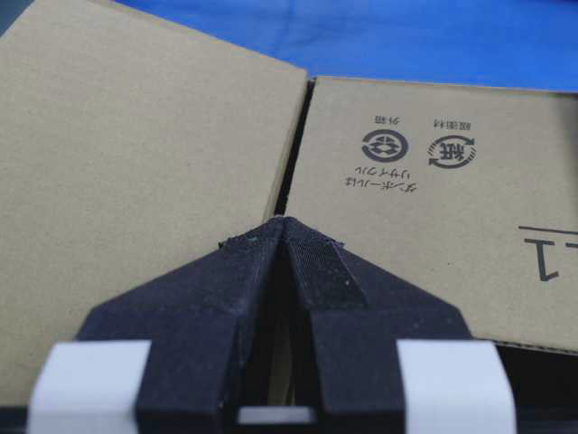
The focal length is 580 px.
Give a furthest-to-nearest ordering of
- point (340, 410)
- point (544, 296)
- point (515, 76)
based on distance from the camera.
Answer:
point (515, 76) > point (544, 296) > point (340, 410)

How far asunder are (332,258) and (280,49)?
321 mm

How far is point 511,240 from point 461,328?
86 mm

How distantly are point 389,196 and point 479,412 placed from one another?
0.347 feet

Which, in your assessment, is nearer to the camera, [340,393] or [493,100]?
[340,393]

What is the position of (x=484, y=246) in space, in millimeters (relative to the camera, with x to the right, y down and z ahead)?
(57, 9, 159)

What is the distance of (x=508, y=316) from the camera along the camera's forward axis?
158 mm

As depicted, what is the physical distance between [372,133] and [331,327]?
0.406 ft

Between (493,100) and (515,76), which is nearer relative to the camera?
(493,100)

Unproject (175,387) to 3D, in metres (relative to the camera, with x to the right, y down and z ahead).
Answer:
(-0.012, 0.020, 0.065)

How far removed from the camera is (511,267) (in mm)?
146

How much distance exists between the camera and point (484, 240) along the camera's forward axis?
0.156m

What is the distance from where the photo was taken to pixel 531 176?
0.166m

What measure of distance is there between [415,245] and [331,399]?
0.110 m

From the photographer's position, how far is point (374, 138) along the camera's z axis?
0.188m

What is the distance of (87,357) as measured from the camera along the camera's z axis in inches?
2.72

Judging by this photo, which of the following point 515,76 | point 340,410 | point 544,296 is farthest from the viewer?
point 515,76

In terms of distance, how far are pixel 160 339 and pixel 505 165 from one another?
13.1cm

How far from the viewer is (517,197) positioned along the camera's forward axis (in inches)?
6.34

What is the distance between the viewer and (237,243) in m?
0.124

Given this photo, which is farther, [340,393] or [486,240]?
[486,240]

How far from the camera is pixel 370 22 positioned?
1.384ft

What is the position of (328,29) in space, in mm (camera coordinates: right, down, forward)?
(36, -134, 419)
